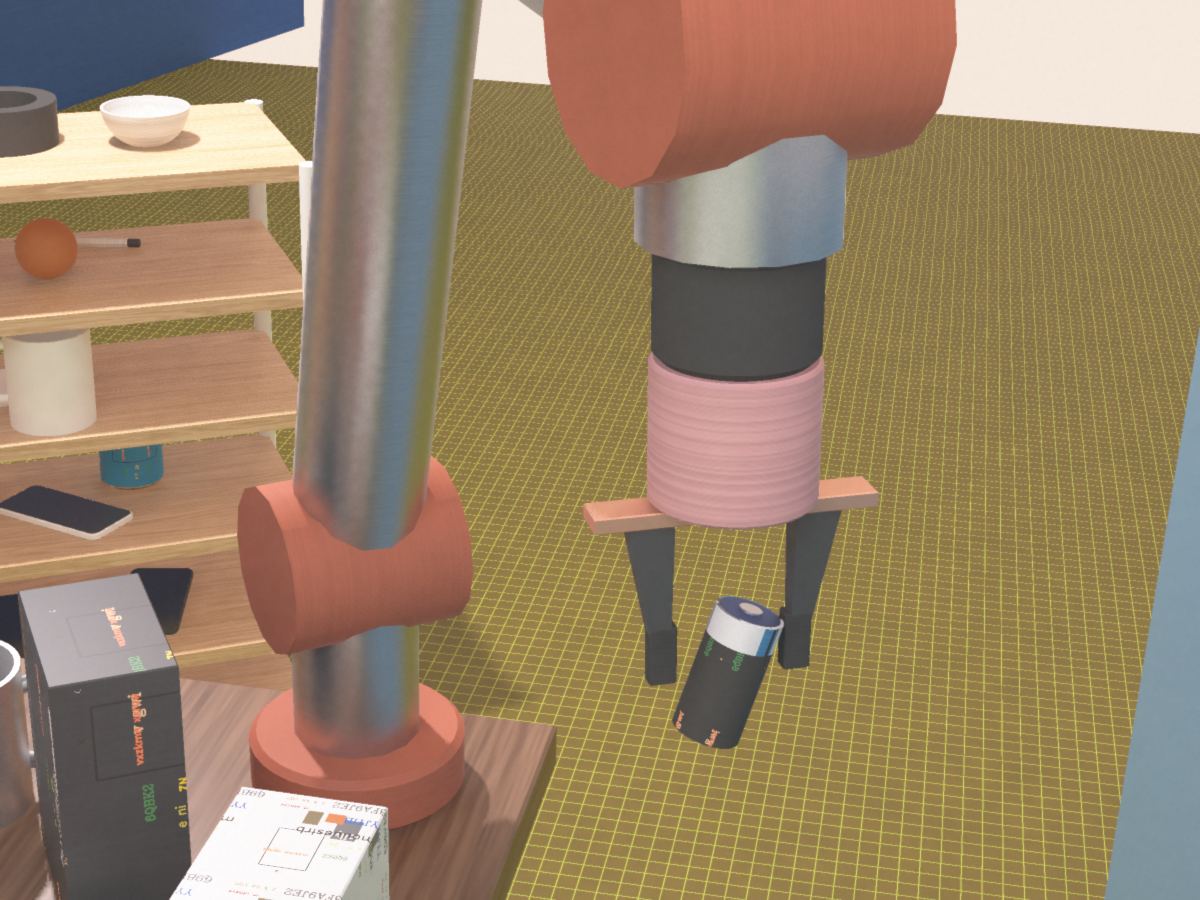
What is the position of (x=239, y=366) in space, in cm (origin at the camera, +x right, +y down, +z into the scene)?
(-42.5, -9.8, 231.3)

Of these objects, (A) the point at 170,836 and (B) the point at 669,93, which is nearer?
(B) the point at 669,93

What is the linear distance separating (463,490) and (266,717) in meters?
1.95

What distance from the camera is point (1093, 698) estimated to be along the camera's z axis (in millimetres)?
2544

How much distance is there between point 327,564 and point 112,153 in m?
1.21

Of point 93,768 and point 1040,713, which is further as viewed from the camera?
point 1040,713

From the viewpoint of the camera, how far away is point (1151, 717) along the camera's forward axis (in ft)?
3.45

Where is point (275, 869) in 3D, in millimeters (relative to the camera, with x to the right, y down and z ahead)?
(-128, 166, 775)

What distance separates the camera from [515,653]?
8.539 feet

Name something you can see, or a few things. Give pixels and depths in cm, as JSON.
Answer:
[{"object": "battery", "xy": [727, 672], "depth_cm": 70.5}]

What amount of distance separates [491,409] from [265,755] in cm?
228.9

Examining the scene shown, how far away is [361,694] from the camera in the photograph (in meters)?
1.06

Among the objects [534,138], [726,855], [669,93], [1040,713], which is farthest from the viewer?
[534,138]

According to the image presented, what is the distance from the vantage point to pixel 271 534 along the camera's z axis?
1020mm

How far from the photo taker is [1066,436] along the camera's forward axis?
332.5 centimetres

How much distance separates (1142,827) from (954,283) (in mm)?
3072

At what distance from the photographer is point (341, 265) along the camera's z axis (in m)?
0.92

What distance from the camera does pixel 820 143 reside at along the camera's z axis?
62.0 cm
